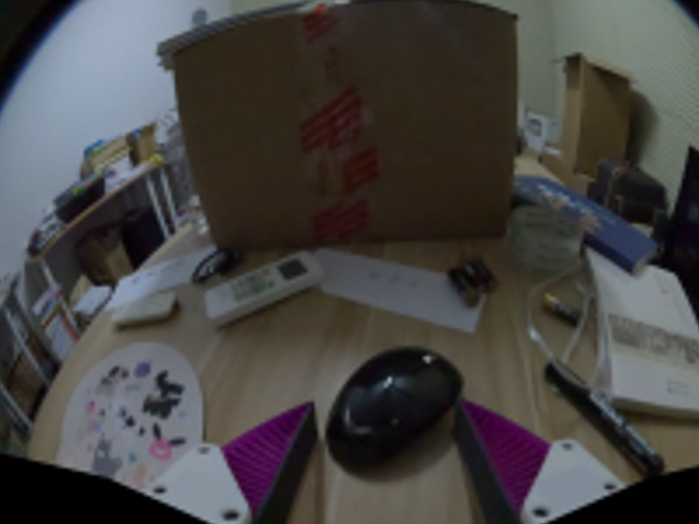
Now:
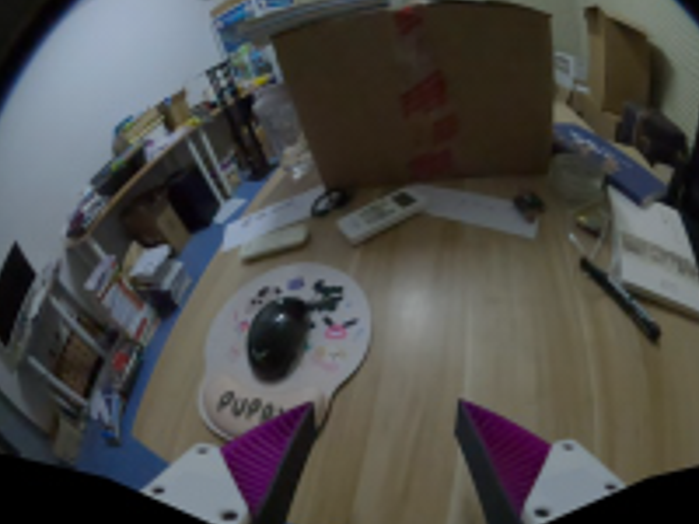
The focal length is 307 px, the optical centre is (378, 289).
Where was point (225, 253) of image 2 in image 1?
[106, 312]
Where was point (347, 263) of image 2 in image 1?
[201, 353]
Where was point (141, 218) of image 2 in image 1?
[93, 251]
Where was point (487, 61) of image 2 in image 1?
[422, 73]
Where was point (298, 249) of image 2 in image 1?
[161, 324]
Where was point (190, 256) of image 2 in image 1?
hidden
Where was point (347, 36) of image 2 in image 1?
[245, 48]
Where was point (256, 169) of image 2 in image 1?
hidden
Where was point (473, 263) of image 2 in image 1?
hidden
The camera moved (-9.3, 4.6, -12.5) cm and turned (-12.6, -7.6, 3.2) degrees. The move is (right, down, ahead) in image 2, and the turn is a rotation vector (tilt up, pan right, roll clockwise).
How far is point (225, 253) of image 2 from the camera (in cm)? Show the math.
Match in image 1: (106, 312)
Lens distortion: too large to triangulate
Depth: about 50.1 cm
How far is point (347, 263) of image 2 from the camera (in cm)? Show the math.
Match in image 1: (201, 353)
Lens distortion: too large to triangulate
Depth: about 41.2 cm
